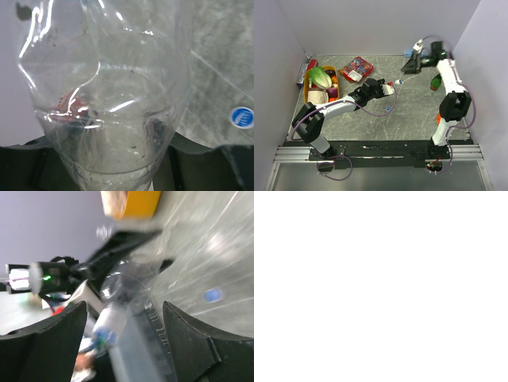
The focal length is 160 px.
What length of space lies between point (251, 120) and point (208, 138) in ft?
0.21

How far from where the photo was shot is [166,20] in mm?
302

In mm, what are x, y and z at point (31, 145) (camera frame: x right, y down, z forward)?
(-43, 22, 69)

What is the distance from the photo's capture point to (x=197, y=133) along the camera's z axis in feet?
0.82

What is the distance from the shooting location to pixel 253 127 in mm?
208

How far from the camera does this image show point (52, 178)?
6.9cm

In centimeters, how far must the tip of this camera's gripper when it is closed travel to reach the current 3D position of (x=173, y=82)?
17.0

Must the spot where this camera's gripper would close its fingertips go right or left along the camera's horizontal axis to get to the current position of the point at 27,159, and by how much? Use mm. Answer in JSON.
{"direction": "left", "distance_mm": 26}

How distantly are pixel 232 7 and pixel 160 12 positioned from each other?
123mm

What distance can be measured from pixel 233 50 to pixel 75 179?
0.27 metres

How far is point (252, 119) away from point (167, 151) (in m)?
0.19

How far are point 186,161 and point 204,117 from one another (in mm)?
225

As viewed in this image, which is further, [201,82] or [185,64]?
[185,64]

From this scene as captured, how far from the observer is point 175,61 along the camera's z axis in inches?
11.25

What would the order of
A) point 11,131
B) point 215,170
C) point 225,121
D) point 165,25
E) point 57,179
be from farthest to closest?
point 11,131 > point 165,25 > point 225,121 > point 57,179 > point 215,170

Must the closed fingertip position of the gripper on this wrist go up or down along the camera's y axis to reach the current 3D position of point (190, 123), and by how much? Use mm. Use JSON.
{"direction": "down", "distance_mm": 27}

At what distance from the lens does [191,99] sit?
10.35 inches

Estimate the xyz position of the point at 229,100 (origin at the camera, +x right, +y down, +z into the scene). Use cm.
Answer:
(15.3, 0.6, 22.9)

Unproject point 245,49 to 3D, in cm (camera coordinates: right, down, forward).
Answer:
(17.3, -6.9, 22.4)

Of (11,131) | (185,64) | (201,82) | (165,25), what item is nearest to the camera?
(201,82)

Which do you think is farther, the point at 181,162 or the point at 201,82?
the point at 201,82

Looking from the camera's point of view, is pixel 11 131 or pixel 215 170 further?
pixel 11 131

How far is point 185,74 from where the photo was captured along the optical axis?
0.28m

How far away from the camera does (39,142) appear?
0.245 feet

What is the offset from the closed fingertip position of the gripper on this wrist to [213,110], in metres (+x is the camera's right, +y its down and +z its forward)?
(0.141, 0.004, 0.091)

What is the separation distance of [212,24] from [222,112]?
147 millimetres

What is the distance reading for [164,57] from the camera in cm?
29.6
